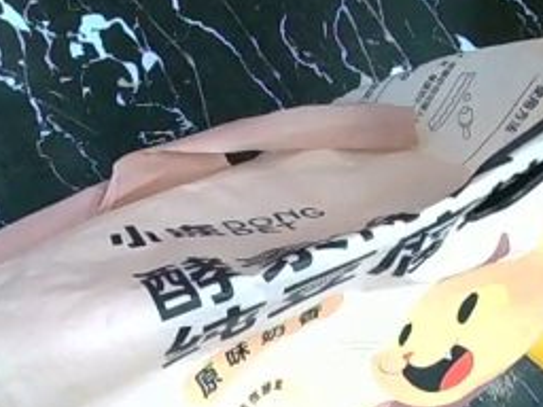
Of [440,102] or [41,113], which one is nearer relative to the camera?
[440,102]

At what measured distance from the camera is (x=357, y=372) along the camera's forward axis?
0.884 feet

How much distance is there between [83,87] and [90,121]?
0.016m

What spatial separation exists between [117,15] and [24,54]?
0.048 meters

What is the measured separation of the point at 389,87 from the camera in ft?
1.092

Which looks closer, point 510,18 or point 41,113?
point 41,113

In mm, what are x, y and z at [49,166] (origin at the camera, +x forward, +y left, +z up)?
(370, 100, 17)

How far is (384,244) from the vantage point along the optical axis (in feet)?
0.703

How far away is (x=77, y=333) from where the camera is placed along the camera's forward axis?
188mm

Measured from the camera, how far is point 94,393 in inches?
7.81

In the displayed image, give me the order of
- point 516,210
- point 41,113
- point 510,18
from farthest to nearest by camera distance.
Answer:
point 510,18 → point 41,113 → point 516,210

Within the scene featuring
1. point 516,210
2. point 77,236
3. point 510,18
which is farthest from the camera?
point 510,18

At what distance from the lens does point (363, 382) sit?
27.4 cm

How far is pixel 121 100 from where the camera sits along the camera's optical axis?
388 millimetres

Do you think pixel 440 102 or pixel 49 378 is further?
pixel 440 102

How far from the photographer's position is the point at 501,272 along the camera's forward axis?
27.6cm

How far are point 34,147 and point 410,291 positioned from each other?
193 mm

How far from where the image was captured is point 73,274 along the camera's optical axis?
0.201 meters

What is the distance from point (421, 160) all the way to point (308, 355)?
3.35 inches

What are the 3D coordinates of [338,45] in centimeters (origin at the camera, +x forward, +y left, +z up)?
(42.9, -3.1, 7.6)

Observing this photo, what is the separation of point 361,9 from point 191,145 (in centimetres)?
19.1

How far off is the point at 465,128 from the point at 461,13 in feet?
0.537

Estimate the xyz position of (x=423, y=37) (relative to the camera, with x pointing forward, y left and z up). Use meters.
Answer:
(0.444, -0.074, 0.082)
